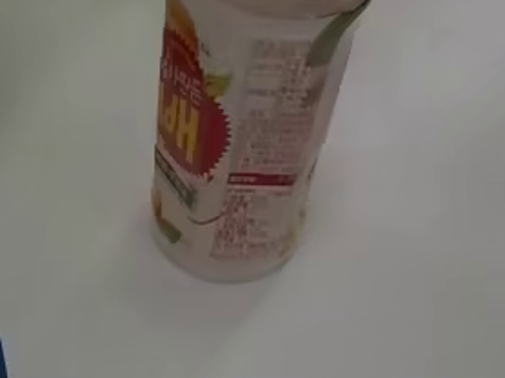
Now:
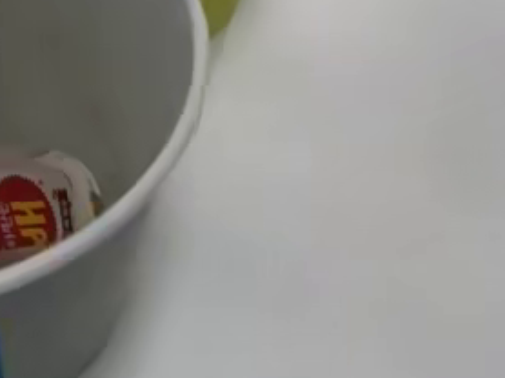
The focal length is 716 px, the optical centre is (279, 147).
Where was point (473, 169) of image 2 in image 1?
[460, 143]
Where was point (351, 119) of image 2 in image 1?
hidden
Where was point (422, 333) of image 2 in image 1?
[316, 324]
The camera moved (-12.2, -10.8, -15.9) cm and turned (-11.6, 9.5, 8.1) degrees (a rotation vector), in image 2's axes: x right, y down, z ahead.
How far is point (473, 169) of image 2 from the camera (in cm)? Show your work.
Same point in image 1: (460, 143)
Lens distortion: small
Corrected for the turn = (460, 143) rotated by (11.6, -9.5, -8.1) degrees = (328, -19)
Disparity in y = -19 - 169 = -188 px
Pixels from centre = -19 - 147 = -166 px
Depth = (focal length * move down - pixels from centre * move ahead) / disparity = (716 * (-10.8) - (-166) * (-15.9)) / (-188) = (-7732.8 - 2639.4) / (-188) = -10372.2 / (-188) = 55.2 cm
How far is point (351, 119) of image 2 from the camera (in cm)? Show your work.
Same point in image 1: hidden, so can't triangulate
Depth by eye: about 55.6 cm
